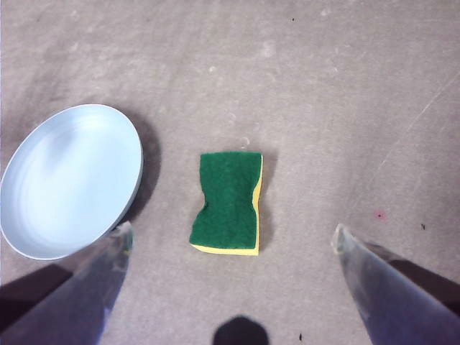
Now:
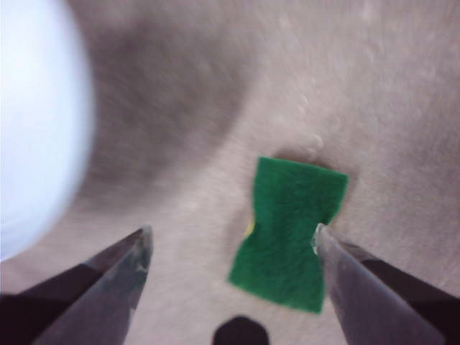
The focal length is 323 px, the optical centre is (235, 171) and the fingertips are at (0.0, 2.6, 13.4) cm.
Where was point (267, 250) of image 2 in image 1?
[213, 214]
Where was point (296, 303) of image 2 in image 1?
[237, 244]
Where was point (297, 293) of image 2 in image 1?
[236, 237]
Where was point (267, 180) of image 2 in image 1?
[207, 168]
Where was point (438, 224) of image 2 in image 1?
[336, 177]
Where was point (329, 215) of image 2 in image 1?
[252, 182]
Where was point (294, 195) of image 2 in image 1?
[225, 173]
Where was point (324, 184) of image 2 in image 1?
[245, 161]
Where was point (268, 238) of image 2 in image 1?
[213, 205]
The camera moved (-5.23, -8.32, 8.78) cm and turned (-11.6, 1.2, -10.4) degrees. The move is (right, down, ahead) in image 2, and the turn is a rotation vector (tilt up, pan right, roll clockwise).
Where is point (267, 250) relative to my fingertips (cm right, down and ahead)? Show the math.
In image 1: (213, 214)
Lens distortion: small
With the camera's turn undone = (213, 214) rotated by (11.6, -1.2, 10.4) degrees = (205, 143)
Disparity in y = 143 - 250 = -107 px
Pixels from centre = 143 - 171 = -28 px
Depth = (focal length * move down - pixels from centre * move ahead) / disparity = (323 * (-8.32) - (-28) * 8.78) / (-107) = (-2687.36 - (-245.84)) / (-107) = -2441.52 / (-107) = 22.8 cm
Right of the camera = (x - centre x) * depth / focal length = (267 - 235) * 22.8 / 323 = 2.3 cm
Down from the camera = (y - centre y) * depth / focal length = (250 - 171) * 22.8 / 323 = 5.6 cm
Offset = (right, down, depth) - fingertips = (2.3, 5.6, 22.8) - (0.0, 2.6, 13.4) = (2.3, 3.0, 9.4) cm
If I closed now, would that point be between the fingertips? no
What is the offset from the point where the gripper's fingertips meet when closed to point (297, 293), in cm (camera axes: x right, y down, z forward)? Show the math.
In image 1: (236, 237)
Lens distortion: small
With the camera's turn undone = (236, 237) rotated by (11.6, -1.2, 10.4) degrees = (223, 170)
Disparity in y = 170 - 293 = -123 px
Pixels from centre = 170 - 171 = -1 px
Depth = (focal length * move down - pixels from centre * move ahead) / disparity = (323 * (-8.32) - (-1) * 8.78) / (-123) = (-2687.36 - (-8.78)) / (-123) = -2678.58 / (-123) = 21.8 cm
Right of the camera = (x - centre x) * depth / focal length = (297 - 235) * 21.8 / 323 = 4.2 cm
Down from the camera = (y - centre y) * depth / focal length = (293 - 171) * 21.8 / 323 = 8.2 cm
Offset = (right, down, depth) - fingertips = (4.2, 8.2, 21.8) - (0.0, 2.6, 13.4) = (4.2, 5.6, 8.4) cm
If I closed now, would that point be between the fingertips? no
